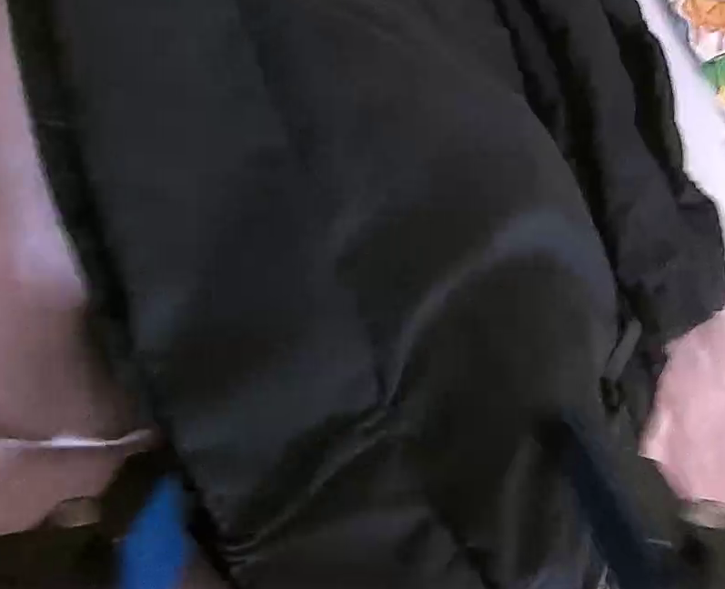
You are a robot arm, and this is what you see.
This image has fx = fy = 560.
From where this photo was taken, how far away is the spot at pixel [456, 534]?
around 106 mm
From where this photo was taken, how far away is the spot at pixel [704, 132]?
around 603 mm
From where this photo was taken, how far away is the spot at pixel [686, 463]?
around 308 mm
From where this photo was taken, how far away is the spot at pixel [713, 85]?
around 576 mm
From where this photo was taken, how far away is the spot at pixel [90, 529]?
around 71 mm
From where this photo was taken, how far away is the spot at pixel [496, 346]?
around 118 mm
